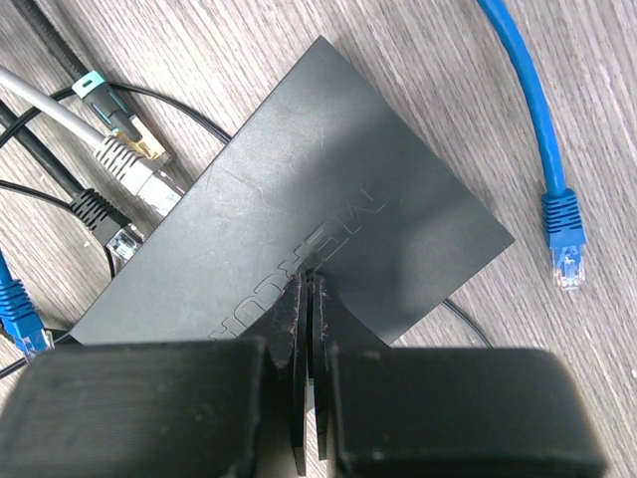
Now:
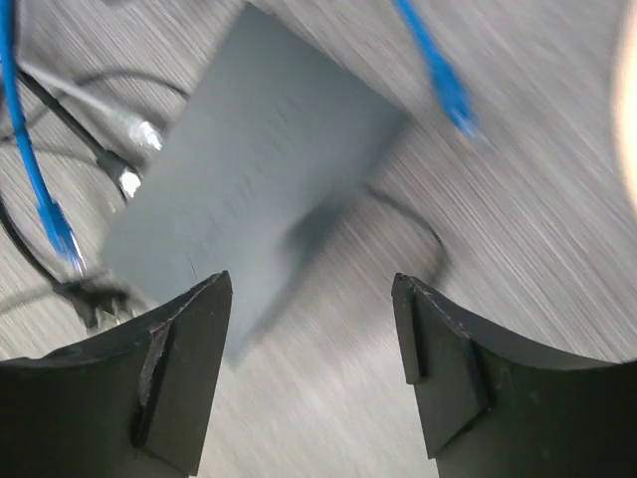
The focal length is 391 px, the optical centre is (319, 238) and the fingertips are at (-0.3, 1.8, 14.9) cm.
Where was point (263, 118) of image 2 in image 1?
[325, 202]
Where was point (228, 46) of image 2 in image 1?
[288, 86]
